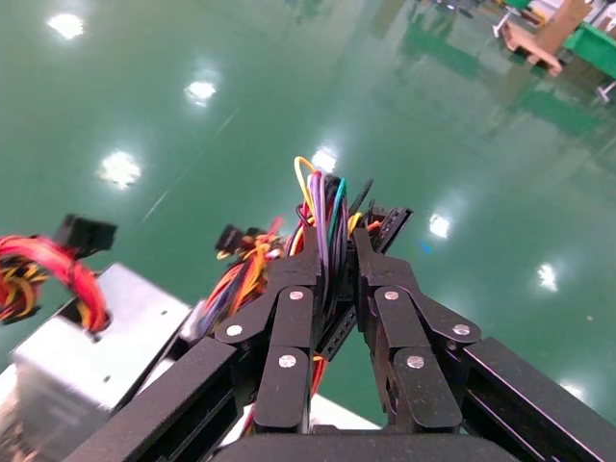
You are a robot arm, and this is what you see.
<question>What's the depth to the point at <83, 309>?
A: 1.003 m B: 0.489 m C: 0.238 m</question>
<answer>C</answer>
<question>Which of the two, the point at <115, 402> or the point at <180, 329>, is further from the camera?
A: the point at <180, 329> B: the point at <115, 402></question>
<answer>A</answer>
<question>what is distance of the point at <96, 373> to the camera
A: 0.222 m B: 0.468 m C: 0.105 m</question>
<answer>A</answer>
<question>Need the closer of the point at <137, 294> and the point at <28, 376> to the camera.
A: the point at <137, 294> B: the point at <28, 376></question>
<answer>B</answer>
<question>Between the point at <28, 376> and the point at <115, 402>, what's the distance?
A: 0.054 m B: 0.034 m C: 0.022 m</question>
<answer>A</answer>
<question>How far is the point at <136, 321> from where the picture was taken?
A: 0.154 m B: 0.250 m</question>
<answer>B</answer>
<question>Between the point at <83, 309> and the point at <136, 321>, what's the distance?
A: 0.018 m B: 0.030 m</question>
<answer>B</answer>
